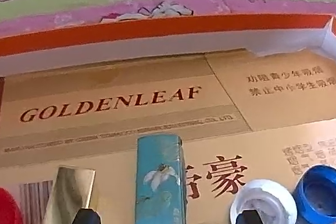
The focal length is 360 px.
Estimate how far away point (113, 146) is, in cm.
19.2
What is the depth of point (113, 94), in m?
0.225
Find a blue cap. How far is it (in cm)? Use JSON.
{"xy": [322, 195], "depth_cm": 17.0}
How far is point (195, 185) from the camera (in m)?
0.177
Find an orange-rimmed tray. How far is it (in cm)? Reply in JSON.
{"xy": [131, 29], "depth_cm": 23.5}
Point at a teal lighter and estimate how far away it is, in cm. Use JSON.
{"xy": [158, 216], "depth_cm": 15.2}
